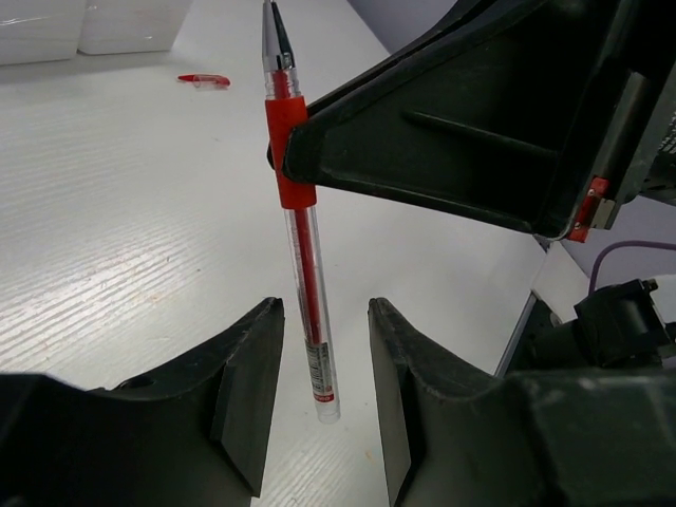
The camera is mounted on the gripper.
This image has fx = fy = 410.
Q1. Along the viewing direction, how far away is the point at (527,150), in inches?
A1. 4.8 inches

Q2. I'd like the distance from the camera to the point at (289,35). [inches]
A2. 20.6 inches

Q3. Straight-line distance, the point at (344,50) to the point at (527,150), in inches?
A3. 21.4 inches

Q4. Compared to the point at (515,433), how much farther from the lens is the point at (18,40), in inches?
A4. 9.4 inches

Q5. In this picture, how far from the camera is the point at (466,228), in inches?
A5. 21.8 inches

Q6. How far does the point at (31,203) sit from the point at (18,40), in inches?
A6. 4.5 inches

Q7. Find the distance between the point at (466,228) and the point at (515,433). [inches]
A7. 21.5 inches

